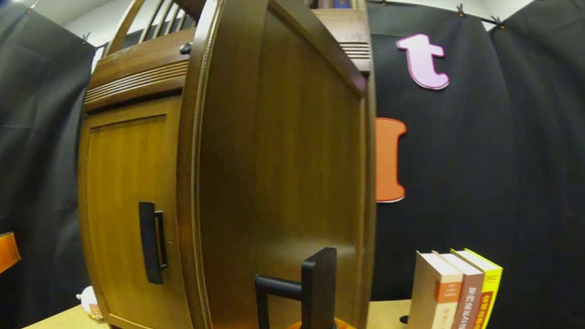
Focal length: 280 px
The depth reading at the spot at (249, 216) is 16.5 cm.
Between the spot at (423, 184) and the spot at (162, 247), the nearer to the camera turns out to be the spot at (162, 247).
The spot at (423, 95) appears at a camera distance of 89.5 cm.
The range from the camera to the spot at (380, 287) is 82.9 cm.
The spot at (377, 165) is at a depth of 88.3 cm.
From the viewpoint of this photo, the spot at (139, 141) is 42.7 cm away.
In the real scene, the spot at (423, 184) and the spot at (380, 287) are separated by 45.0 cm, point to point.
